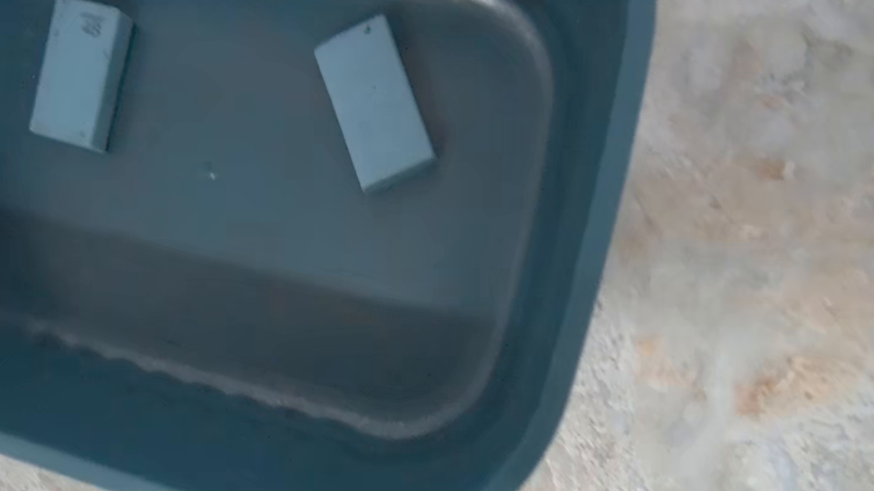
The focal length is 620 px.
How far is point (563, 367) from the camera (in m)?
0.132
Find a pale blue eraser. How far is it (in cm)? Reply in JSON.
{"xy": [92, 31], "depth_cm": 20.5}
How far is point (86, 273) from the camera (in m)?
0.219
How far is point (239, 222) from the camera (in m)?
0.208
